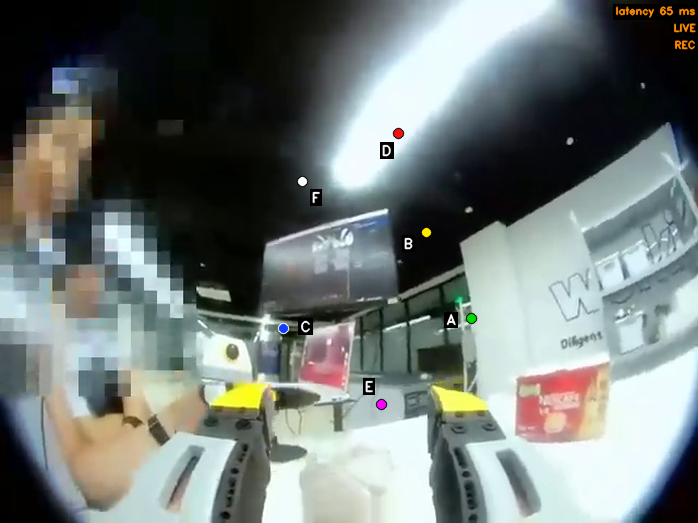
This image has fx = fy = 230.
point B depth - 2.8 metres.
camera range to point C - 5.7 metres.
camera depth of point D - 1.4 metres.
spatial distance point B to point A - 1.2 metres.
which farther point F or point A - Point A.
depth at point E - 2.3 metres.
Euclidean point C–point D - 5.3 metres.
